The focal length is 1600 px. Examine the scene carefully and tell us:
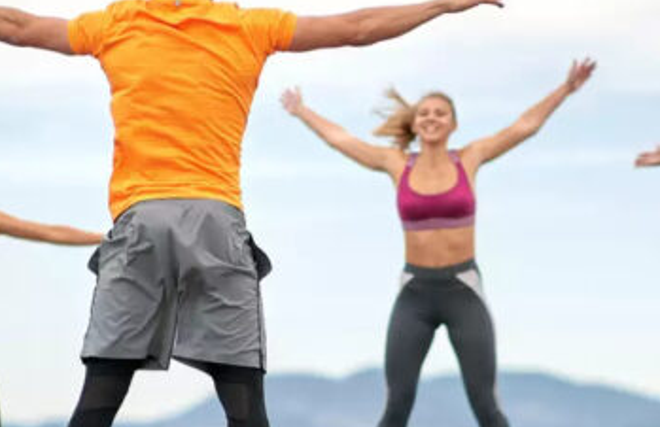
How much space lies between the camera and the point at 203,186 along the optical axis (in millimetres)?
5721

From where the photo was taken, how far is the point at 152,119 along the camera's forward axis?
575 centimetres

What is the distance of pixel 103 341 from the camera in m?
5.69

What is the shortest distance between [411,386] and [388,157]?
1.44 metres

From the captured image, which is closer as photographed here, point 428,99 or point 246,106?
point 246,106

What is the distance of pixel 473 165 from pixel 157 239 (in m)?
4.39

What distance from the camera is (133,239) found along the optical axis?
5.62 meters

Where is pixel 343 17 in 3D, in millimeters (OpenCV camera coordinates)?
(50, -727, 5975)

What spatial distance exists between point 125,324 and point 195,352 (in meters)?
0.27

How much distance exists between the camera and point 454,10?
6002mm

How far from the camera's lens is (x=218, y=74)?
5802mm

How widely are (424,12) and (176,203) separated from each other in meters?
1.19

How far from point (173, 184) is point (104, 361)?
698 millimetres

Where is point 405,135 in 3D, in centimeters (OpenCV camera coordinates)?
(48, -50, 1019)

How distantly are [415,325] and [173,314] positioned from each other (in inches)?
159

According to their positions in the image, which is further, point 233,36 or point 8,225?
point 8,225

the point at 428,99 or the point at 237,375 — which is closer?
the point at 237,375

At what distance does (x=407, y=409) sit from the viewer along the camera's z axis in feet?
32.0

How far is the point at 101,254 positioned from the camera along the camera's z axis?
5.80 m

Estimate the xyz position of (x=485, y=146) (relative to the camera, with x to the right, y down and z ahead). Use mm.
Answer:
(950, -411, 9792)

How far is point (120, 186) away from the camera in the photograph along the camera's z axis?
5.81m
